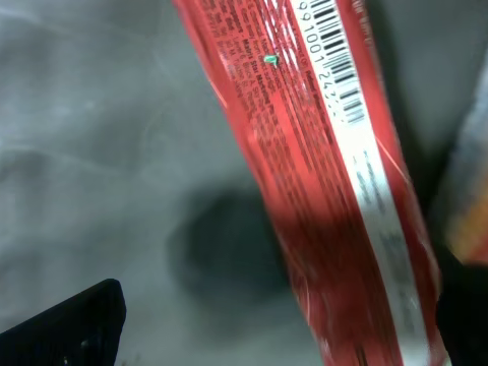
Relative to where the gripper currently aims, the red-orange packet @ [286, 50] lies zero centimetres to the right and seven centimetres up.
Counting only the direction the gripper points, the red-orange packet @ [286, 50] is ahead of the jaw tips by one centimetre.
